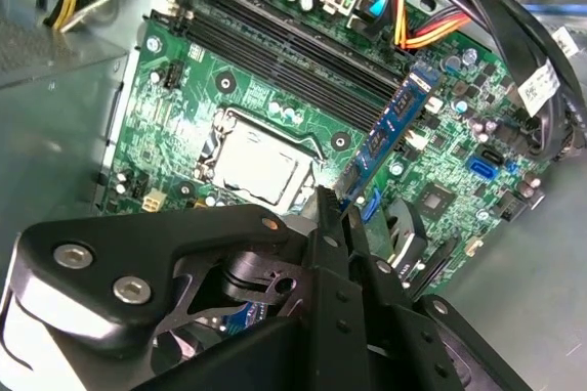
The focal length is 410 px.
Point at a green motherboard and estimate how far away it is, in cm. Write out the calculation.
Location: (208, 77)
Edge pixels: (133, 89), (528, 180)
Apparent span = sqrt((528 - 133)^2 + (180 - 89)^2) = 405 px
Real span ≈ 24.5 cm
Depth = focal length * real span / apparent span = 410 * 24.5 / 405 = 24.8 cm
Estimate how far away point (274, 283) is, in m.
0.118
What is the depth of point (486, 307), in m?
0.252
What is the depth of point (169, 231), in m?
0.090
